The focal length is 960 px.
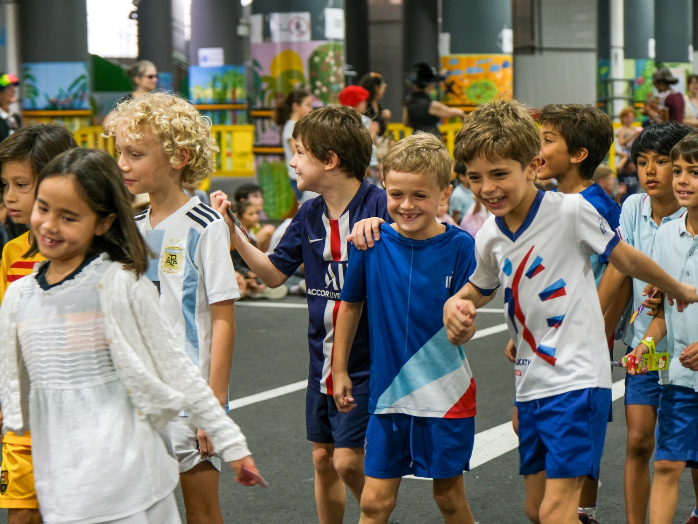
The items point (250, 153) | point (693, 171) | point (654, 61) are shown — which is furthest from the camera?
point (654, 61)

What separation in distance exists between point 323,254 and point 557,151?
1.15 meters

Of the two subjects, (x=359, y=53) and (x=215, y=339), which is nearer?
(x=215, y=339)

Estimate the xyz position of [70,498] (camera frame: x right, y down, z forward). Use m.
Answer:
(-0.73, 0.62, 2.51)

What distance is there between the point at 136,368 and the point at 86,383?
140 millimetres

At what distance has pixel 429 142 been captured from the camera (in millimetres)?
3565

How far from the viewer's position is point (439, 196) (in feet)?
11.6

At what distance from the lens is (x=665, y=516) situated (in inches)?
150

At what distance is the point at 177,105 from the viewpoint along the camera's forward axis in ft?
11.5

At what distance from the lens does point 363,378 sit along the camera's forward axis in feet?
12.2

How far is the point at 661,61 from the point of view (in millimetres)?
31858

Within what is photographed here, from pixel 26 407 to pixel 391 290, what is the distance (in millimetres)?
1376

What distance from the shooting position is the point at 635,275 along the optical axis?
3336 mm

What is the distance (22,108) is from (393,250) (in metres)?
12.8

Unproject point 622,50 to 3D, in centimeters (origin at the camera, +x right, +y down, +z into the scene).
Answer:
(846, -653, 2951)

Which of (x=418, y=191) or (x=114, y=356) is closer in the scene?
(x=114, y=356)

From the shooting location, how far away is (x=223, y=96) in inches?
1036

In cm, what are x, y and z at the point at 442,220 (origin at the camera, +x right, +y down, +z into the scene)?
(96, -43, 982)

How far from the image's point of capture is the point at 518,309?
3346 millimetres

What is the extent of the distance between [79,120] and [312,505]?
1172cm

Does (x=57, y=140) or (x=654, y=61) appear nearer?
(x=57, y=140)

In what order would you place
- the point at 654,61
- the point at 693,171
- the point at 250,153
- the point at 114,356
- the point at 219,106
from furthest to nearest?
the point at 654,61 > the point at 219,106 > the point at 250,153 > the point at 693,171 > the point at 114,356

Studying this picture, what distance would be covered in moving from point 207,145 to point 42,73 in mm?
12498
